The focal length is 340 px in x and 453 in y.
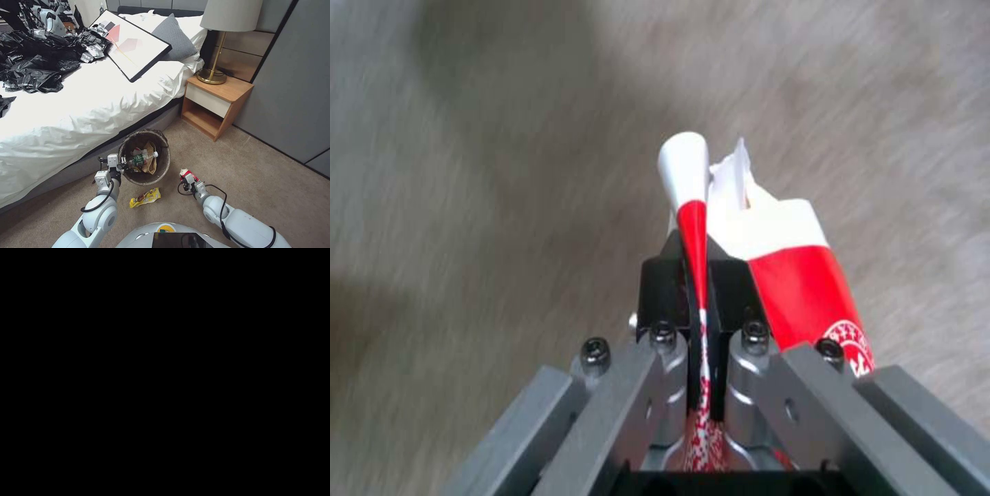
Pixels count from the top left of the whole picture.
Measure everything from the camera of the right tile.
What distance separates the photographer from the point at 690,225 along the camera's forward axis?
12.9 cm

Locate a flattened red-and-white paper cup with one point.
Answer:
(777, 261)
